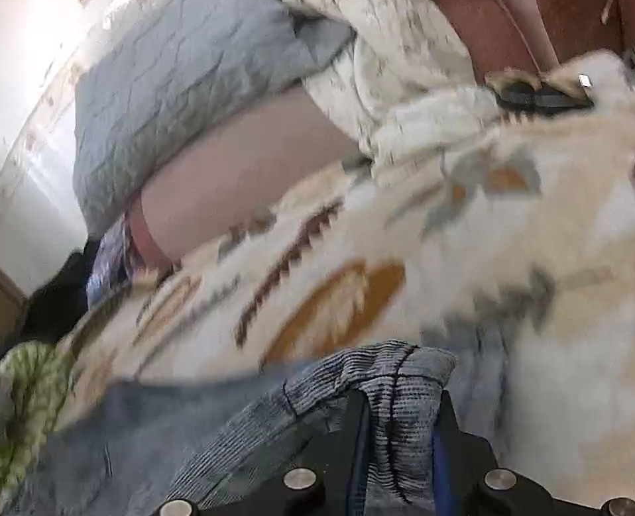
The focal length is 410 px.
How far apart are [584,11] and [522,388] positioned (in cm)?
55.5

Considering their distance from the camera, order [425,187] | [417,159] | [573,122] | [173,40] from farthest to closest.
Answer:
[173,40] → [417,159] → [425,187] → [573,122]

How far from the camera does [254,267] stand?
0.535m

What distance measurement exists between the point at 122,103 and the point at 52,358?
0.525 meters

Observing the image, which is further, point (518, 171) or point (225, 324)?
point (225, 324)

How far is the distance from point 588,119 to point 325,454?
384mm

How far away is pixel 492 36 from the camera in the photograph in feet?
1.597

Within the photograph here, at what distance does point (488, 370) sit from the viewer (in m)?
0.210

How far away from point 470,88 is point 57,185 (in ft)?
3.910

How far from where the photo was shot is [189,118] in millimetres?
636

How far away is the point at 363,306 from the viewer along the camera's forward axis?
0.336 m

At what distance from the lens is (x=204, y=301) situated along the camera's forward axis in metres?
0.564

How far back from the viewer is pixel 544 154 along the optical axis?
0.321 meters

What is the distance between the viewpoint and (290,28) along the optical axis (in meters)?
0.546

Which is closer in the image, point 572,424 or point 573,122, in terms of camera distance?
point 572,424

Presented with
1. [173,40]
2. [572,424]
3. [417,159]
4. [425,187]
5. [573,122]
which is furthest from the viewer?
[173,40]

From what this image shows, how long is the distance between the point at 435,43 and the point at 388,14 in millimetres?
74

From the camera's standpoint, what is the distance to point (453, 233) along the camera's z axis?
331 mm

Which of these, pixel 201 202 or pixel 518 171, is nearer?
pixel 518 171

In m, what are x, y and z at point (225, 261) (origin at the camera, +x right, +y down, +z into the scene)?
(-0.146, 0.004, 0.633)

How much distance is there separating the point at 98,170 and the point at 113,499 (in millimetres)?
632

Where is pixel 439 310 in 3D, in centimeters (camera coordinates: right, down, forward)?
(8.6, 3.7, 27.7)

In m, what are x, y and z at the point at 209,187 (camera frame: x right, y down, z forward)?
(-0.190, -0.123, 0.688)
